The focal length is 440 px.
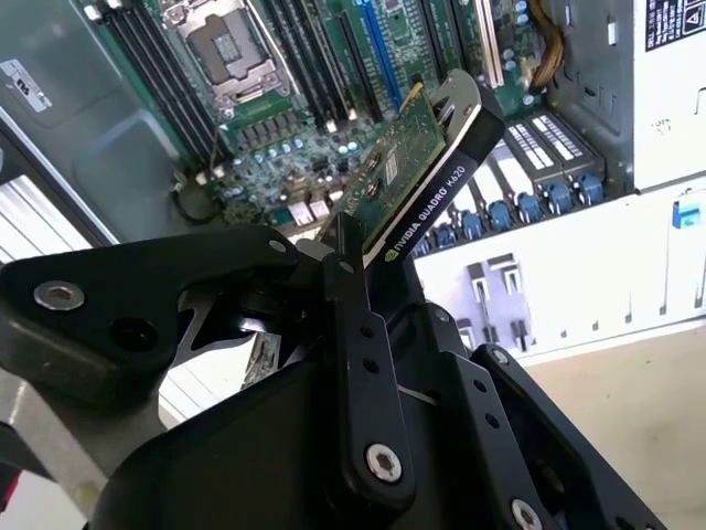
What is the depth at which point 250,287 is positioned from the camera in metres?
0.104

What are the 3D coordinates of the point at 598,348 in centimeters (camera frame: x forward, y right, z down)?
(59.4, 33.8, 11.6)

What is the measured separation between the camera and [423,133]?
0.458 feet

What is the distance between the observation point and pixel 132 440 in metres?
0.065

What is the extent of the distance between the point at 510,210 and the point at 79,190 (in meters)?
0.286

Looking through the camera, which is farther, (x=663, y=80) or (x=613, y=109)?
(x=613, y=109)

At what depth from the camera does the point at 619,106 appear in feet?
0.826

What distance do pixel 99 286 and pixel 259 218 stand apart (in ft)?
1.238

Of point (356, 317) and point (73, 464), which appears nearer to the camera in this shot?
point (73, 464)

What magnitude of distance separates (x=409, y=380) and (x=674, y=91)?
0.762 ft

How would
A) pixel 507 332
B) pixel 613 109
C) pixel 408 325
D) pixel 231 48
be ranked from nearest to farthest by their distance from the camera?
pixel 408 325
pixel 613 109
pixel 231 48
pixel 507 332

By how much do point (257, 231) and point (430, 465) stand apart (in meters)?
0.066

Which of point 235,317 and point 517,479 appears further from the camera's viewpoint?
point 235,317

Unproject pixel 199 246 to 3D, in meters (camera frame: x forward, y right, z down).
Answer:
(0.094, -0.033, -0.004)

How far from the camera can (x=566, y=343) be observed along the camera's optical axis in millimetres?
588

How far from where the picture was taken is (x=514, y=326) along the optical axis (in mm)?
556

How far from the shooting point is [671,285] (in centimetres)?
51.8

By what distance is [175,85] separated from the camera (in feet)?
1.206

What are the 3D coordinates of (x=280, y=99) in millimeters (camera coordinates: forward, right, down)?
(375, -61, -142)

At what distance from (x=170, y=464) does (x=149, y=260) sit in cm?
4.2

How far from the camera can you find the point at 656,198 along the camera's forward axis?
0.260 metres

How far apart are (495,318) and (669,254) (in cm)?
20.4

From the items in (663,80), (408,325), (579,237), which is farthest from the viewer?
(579,237)
